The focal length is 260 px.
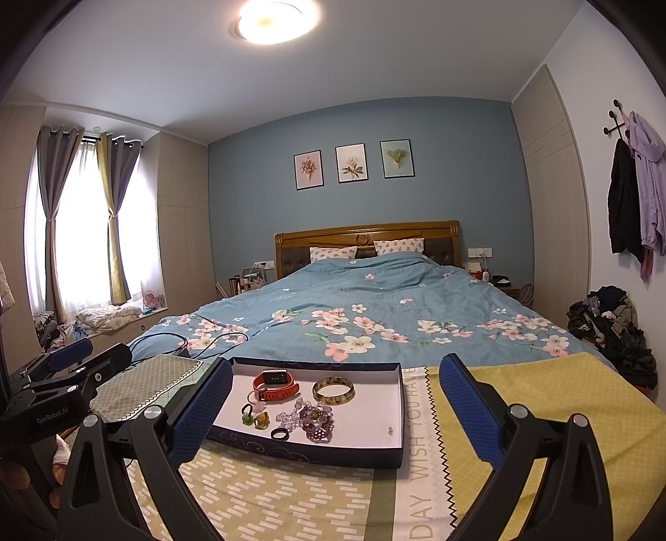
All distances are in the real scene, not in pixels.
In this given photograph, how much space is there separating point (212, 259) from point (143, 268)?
2.967 feet

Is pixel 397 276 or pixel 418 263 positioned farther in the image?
pixel 418 263

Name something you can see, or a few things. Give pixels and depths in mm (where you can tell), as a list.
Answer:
- brown-yellow bangle (333, 390)
- blue floral quilt (375, 316): 987 mm
- yellow ring (261, 420)
- shallow dark-blue box (316, 456): 220 mm
- yellow cloth (541, 400)
- orange smartwatch (276, 385)

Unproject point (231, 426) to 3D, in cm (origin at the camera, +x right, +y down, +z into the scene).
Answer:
(-13.7, 18.4, 28.5)

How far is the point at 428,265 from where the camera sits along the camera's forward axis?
1909 mm

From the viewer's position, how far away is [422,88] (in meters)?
1.838

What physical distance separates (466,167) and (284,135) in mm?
1956

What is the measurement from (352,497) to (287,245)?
252.2 centimetres

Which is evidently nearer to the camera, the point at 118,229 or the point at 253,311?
the point at 253,311

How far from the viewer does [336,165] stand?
236.6 centimetres

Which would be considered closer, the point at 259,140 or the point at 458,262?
the point at 458,262

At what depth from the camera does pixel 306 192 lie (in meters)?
2.494

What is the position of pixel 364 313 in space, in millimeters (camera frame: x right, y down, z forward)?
(117, 99, 1006)

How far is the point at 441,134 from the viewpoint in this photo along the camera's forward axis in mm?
2045

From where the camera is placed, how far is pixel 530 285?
205.2cm

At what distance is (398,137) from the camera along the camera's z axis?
2164 mm

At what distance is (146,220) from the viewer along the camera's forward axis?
2081 mm

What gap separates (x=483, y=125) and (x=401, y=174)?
1.117 metres
